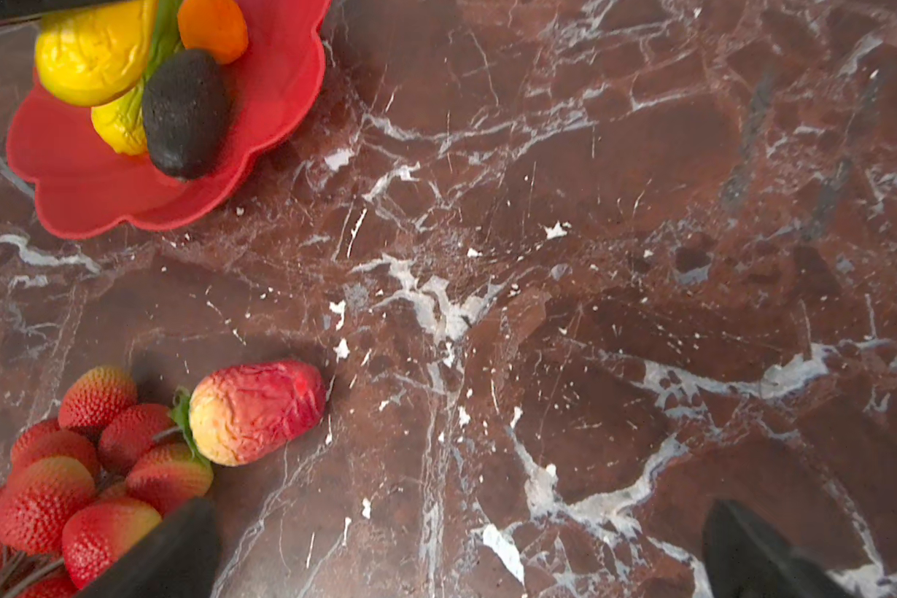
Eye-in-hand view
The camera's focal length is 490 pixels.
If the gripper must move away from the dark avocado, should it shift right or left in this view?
right
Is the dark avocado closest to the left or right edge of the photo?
left
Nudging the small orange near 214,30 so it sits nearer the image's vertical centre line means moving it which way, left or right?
right
